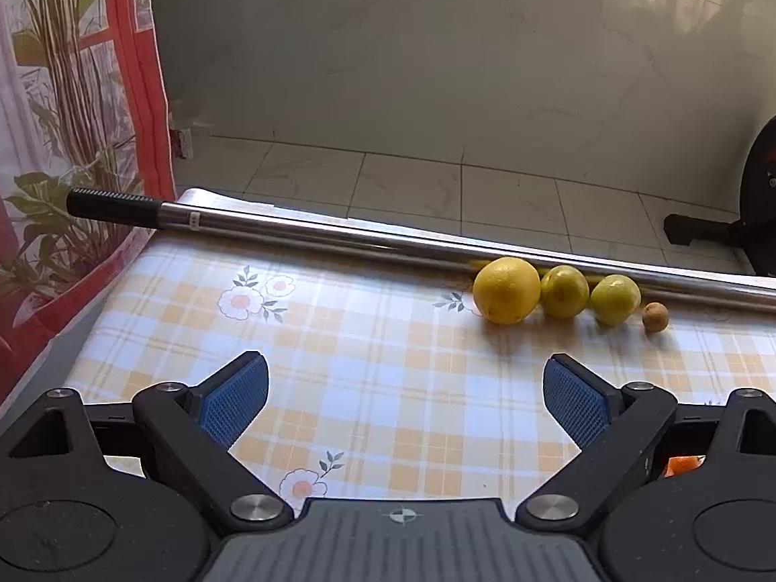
Q: Which is nearer the right edge of the frame, the lemon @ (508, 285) or the red plant banner?
Options: the lemon | the red plant banner
A: the lemon
Q: In top-left-origin pixel coordinates, is the y of the lemon minus the y of the red plant banner negative or positive?
Options: negative | positive
A: positive
Q: After rotating this photo by 360 degrees, is the lemon to the right or left of the red plant banner?
Options: right | left
A: right
